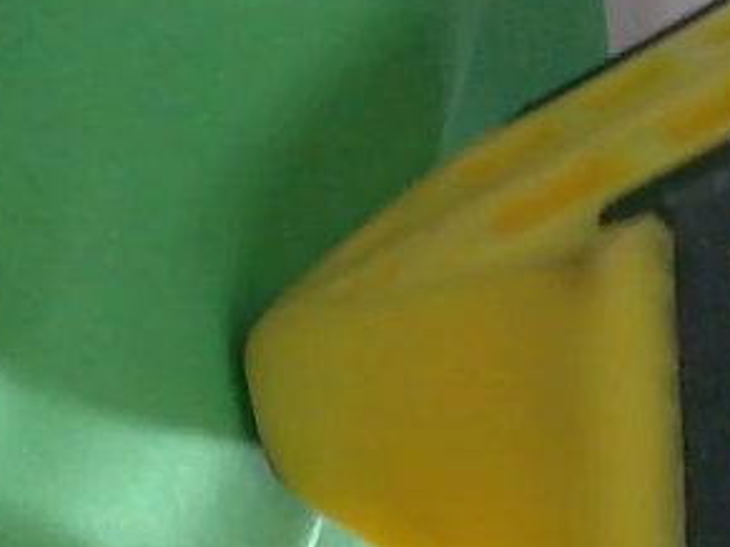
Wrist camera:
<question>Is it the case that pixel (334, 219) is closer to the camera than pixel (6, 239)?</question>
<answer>No</answer>
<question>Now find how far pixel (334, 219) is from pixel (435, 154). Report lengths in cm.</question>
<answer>1.6</answer>
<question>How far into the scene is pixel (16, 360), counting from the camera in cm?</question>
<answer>6.9</answer>
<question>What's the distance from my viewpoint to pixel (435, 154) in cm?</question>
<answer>10.2</answer>
